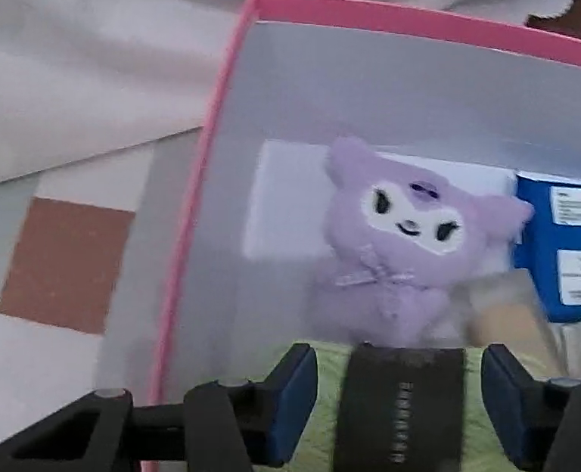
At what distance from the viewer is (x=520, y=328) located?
239 millimetres

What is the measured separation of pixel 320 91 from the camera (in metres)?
0.27

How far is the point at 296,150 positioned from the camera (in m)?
0.31

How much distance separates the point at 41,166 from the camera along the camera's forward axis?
298 mm

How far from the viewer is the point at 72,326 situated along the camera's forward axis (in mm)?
269

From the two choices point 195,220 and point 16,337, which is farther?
point 16,337

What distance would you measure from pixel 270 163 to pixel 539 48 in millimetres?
153

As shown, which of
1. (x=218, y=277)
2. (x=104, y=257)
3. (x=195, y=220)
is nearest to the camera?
(x=195, y=220)

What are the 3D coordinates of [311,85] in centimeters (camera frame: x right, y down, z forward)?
(0.9, -7.3, 26.6)

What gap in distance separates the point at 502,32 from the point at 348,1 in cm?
6.7

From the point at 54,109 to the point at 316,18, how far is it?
5.78 inches

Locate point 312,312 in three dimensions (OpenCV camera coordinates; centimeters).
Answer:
(1.0, 3.7, 27.5)

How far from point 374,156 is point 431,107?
0.04 metres

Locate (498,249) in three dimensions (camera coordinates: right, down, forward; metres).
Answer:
(0.100, 0.007, 0.259)

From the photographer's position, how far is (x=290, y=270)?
0.28m

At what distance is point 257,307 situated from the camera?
27.5 cm

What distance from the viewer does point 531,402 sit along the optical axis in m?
0.10

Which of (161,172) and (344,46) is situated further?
(161,172)

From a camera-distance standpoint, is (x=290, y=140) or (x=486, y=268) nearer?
(x=486, y=268)

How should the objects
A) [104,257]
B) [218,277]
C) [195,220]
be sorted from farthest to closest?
[104,257]
[218,277]
[195,220]

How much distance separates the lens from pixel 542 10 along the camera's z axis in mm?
278

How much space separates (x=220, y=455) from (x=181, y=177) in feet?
0.79

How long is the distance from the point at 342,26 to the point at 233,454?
0.20 meters
